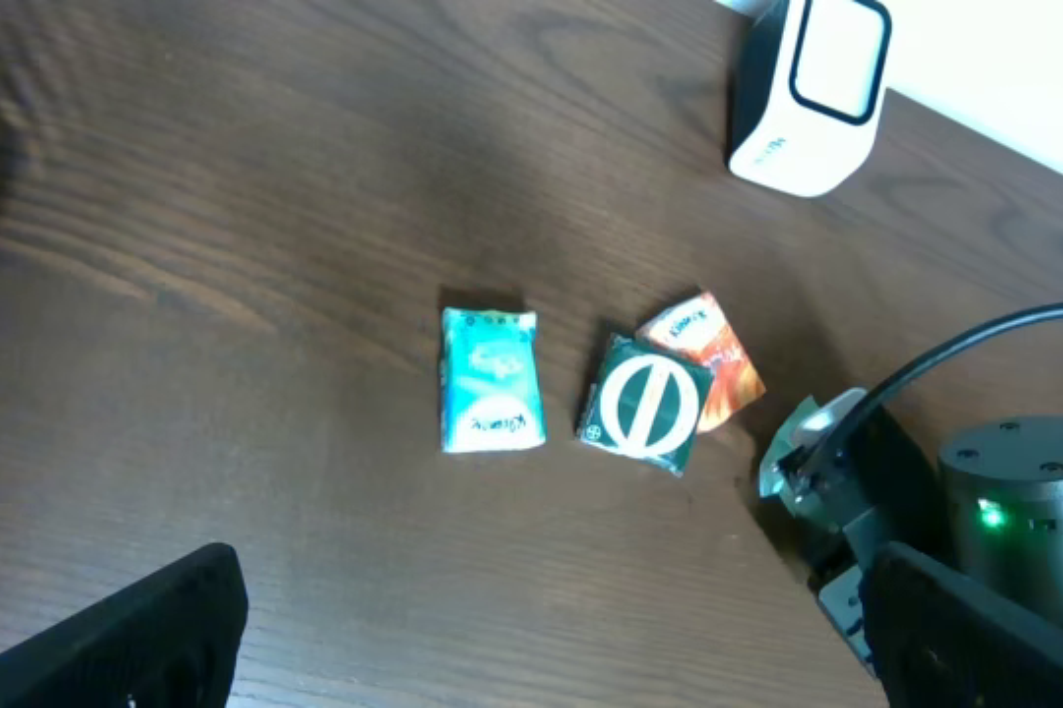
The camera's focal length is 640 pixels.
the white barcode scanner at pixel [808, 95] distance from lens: 42 cm
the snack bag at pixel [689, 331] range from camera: 39 cm
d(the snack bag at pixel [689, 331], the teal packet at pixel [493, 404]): 13 cm
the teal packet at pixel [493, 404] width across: 5 cm
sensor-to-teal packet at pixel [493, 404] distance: 33 cm
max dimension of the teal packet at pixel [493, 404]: 7 cm
